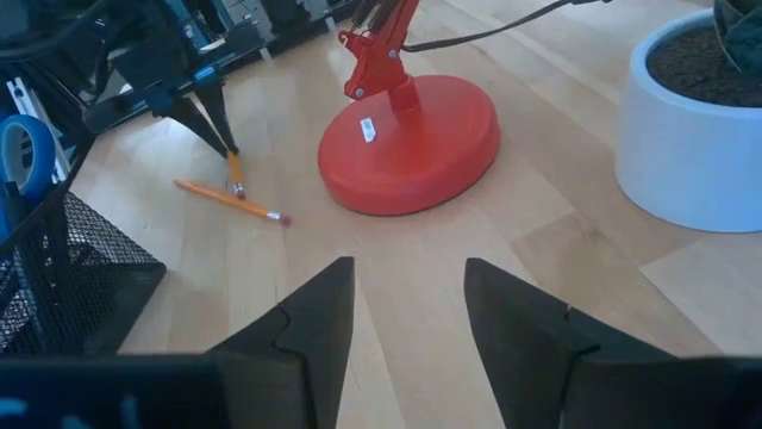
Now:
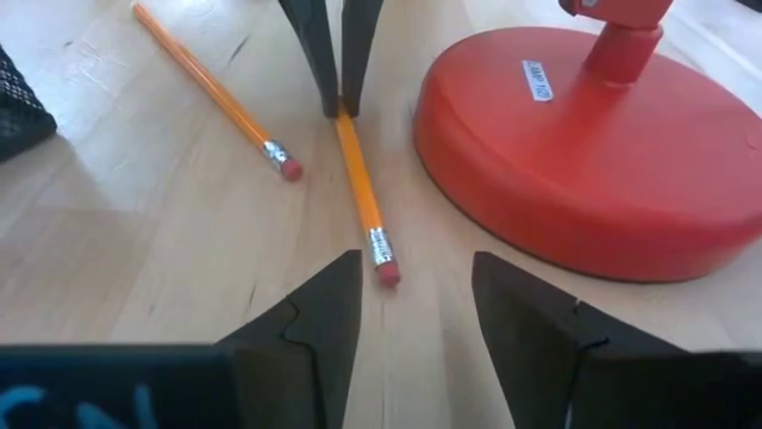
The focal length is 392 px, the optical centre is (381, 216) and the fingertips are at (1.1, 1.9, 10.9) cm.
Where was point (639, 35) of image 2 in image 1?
[403, 85]
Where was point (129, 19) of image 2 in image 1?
[168, 190]
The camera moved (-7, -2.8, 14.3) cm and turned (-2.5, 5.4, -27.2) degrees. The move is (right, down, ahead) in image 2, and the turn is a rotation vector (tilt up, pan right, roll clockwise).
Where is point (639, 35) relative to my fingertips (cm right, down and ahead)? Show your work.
Same point in image 1: (403, 85)
Lens distortion: small
With the camera's turn undone = (403, 85) rotated by (2.5, -5.4, 27.2) degrees = (429, 84)
Shift in x = 429 - 639 = -210 px
Pixels from centre = 429 - 381 = 48 px
Depth = (focal length × move right - pixels from centre × move ahead) / shift = (392 × (-7) - 48 × 14.3) / (-210) = (-2744 - 686.4) / (-210) = -3430.4 / (-210) = 16.3 cm
Right of the camera ≈ 10.9 cm
Down from the camera ≈ -7.7 cm
From the fingertips = (right, down, depth) - fingertips = (10.9, -7.7, 16.3) - (1.1, 1.9, 10.9) = (9.8, -9.6, 5.4) cm
Between the fingers? no
